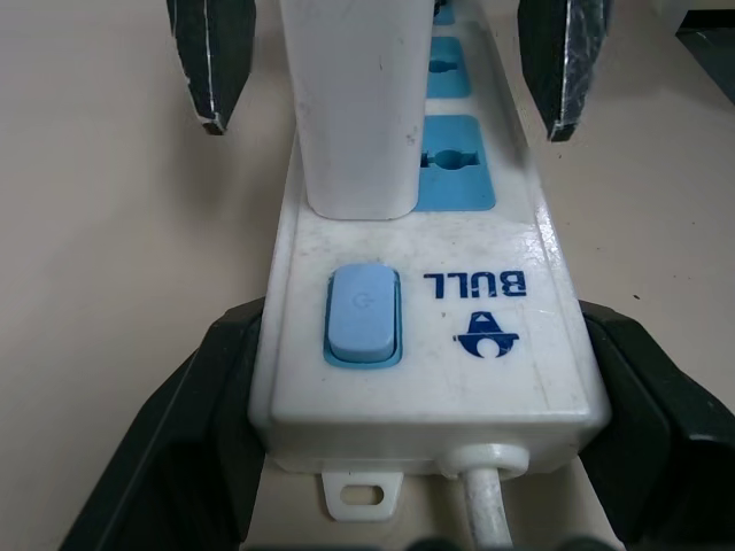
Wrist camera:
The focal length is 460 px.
Question: Need depth of point (484, 96) from the camera.
Answer: 11.8 centimeters

Question: Work out how far point (238, 239) is from the camera's viewpoint.
Answer: 13.3 centimeters

Question: Distance of point (546, 111) from the lens?
Answer: 9.4 centimeters

